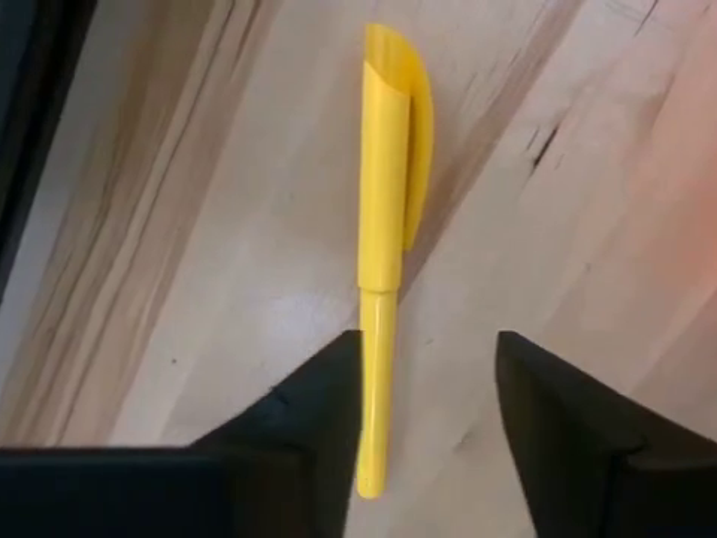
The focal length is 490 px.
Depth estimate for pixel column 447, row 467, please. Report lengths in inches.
6.5in
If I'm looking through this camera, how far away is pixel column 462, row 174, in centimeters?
12.8cm
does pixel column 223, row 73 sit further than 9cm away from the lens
yes
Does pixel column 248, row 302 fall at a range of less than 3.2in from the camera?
no
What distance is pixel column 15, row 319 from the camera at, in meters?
0.139m
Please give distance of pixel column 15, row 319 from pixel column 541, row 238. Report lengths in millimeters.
148mm
